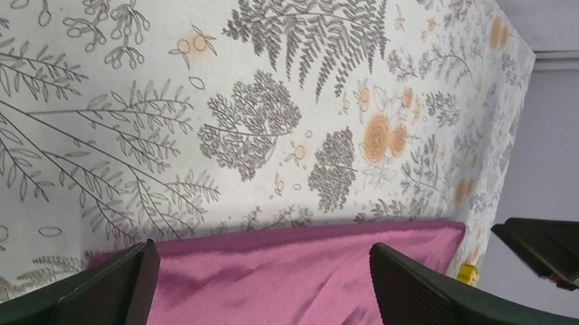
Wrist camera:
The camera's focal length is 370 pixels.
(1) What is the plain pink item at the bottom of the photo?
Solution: A piece of cloth
(2) Distance between end-effector fingertips and the napkin located at 278,324?
Solution: 0.121 m.
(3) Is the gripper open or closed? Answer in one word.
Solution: Open
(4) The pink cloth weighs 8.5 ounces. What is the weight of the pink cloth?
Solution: The pink cloth weighs 8.5 ounces.
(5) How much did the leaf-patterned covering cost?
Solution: Can't tell from the photo
